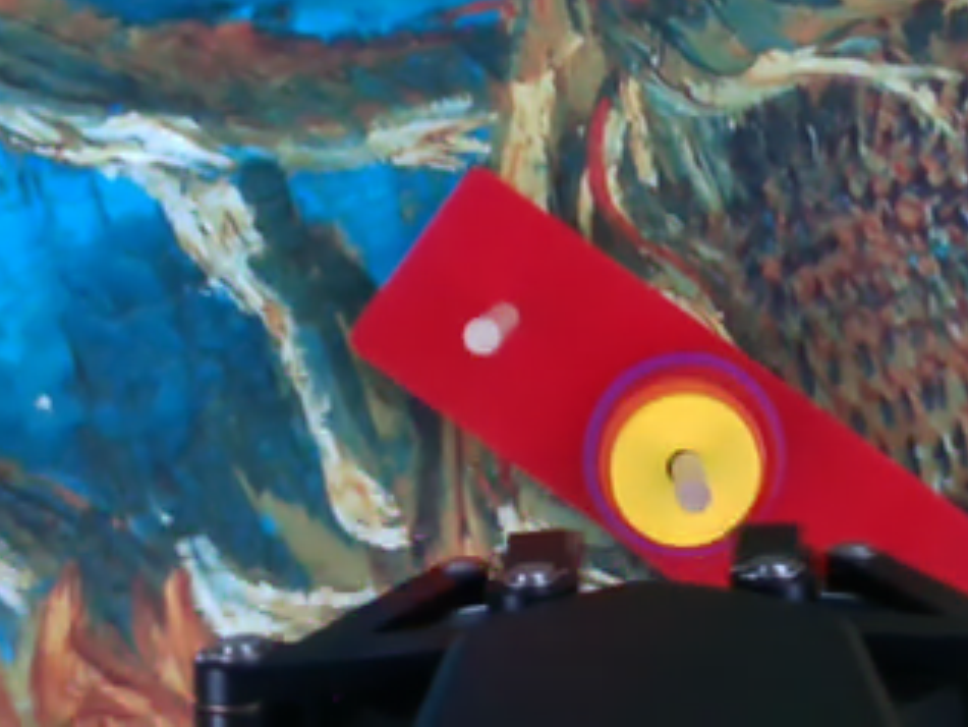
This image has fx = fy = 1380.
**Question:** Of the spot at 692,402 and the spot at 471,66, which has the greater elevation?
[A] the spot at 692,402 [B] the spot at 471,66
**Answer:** [A] the spot at 692,402

